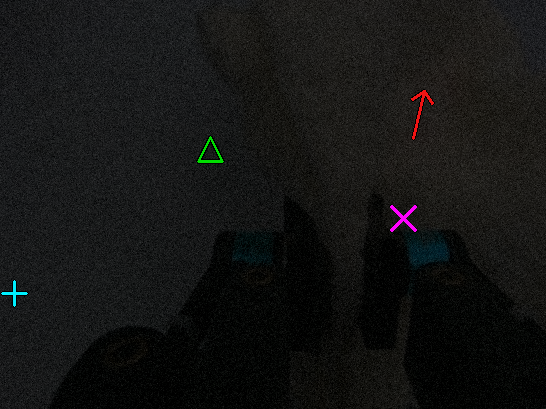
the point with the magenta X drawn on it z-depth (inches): 4.1
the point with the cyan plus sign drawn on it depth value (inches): 5.2
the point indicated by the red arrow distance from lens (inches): 5.5
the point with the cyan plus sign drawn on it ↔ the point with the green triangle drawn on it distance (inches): 3.4
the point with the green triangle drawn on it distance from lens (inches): 5.9
